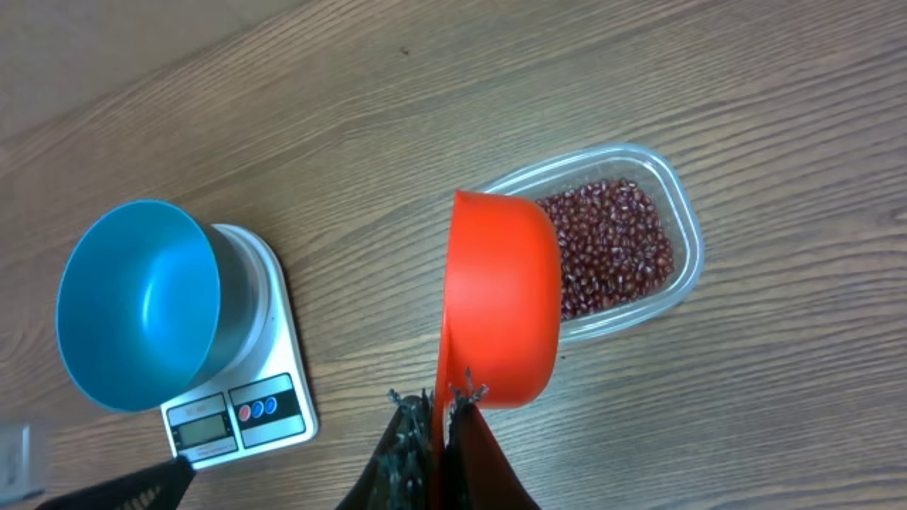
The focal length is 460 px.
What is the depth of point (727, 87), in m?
0.361
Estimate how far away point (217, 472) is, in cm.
43.6
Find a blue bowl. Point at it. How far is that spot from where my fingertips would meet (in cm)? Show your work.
Where the fingertips would meet: at (448, 421), depth ≈ 9.5 cm
Blue bowl: at (156, 296), depth ≈ 42.9 cm
Ahead = object depth − fingertip depth = 42.9 − 9.5 = 33.4 cm
Right of the fingertips ≈ -27.5 cm
Down from the fingertips ≈ 0.6 cm
Straight-line distance = √(ahead² + right² + down²) = √(33.4² + (-27.5)² + 0.6²) = 43.3 cm
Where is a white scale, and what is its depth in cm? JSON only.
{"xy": [241, 417], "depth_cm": 41.6}
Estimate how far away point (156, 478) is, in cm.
30.3
